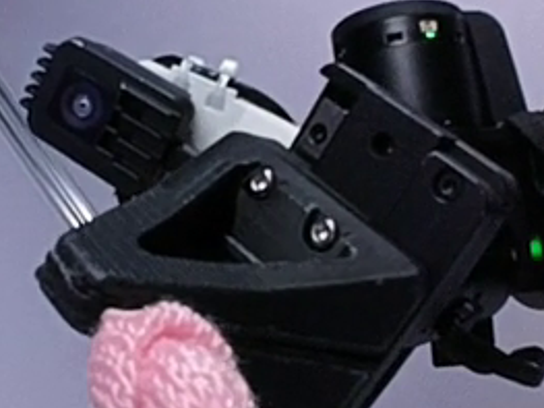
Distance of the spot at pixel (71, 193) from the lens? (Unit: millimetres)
962
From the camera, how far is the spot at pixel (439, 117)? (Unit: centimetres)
25.1
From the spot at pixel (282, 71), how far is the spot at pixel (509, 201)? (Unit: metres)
0.616
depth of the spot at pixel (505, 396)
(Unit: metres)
0.760
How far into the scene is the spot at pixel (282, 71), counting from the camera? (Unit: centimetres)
76.1
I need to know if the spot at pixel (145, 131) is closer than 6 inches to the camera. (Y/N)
N
